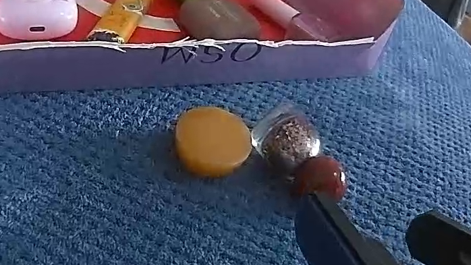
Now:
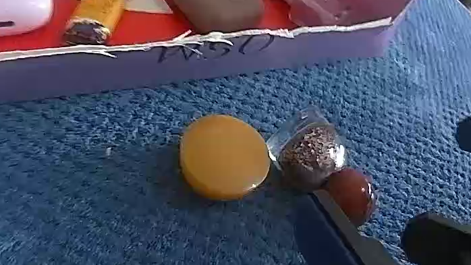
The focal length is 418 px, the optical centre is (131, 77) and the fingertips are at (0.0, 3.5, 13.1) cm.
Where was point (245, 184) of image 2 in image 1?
[229, 162]
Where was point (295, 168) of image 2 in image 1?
[274, 153]
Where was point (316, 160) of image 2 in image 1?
[293, 146]
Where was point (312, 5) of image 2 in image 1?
[304, 28]
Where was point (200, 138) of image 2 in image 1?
[193, 123]
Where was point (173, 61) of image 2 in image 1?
[174, 62]
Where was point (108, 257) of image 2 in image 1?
[110, 212]
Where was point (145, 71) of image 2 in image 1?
[151, 71]
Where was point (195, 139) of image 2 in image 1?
[188, 123]
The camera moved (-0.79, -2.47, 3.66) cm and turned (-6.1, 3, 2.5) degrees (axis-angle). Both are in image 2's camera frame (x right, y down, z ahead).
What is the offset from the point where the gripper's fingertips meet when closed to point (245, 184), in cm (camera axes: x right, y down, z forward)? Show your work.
In image 1: (229, 162)
Lens distortion: small
With the camera's turn undone = (229, 162) rotated by (6.1, -3, -2.5) degrees = (207, 112)
Parallax in y = 112 - 184 = -72 px
Pixels from centre = 112 - 77 = 35 px
Depth = (focal length * move down - pixels from centre * move ahead) / parallax = (418 * (-2.47) - 35 * 3.66) / (-72) = (-1032.46 - 128.1) / (-72) = -1160.56 / (-72) = 16.1 cm
Right of the camera: about 4.6 cm
Down from the camera: about 4.3 cm
Offset = (right, down, depth) - fingertips = (4.6, 4.3, 16.1) - (0.0, 3.5, 13.1) = (4.6, 0.8, 3.0) cm
Would the fingertips close on that exact spot? no
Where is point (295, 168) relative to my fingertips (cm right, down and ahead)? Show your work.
In image 1: (274, 153)
Lens distortion: large, but it has little effect on this depth
With the camera's turn undone = (274, 153) rotated by (6.1, -3, -2.5) degrees = (250, 101)
Parallax in y = 101 - 168 = -67 px
Pixels from centre = 101 - 77 = 24 px
Depth = (focal length * move down - pixels from centre * move ahead) / parallax = (418 * (-2.47) - 24 * 3.66) / (-67) = (-1032.46 - 87.84) / (-67) = -1120.3 / (-67) = 16.7 cm
Right of the camera: about 7.1 cm
Down from the camera: about 3.9 cm
Offset = (right, down, depth) - fingertips = (7.1, 3.9, 16.7) - (0.0, 3.5, 13.1) = (7.1, 0.4, 3.6) cm
Would the fingertips close on that exact spot? no
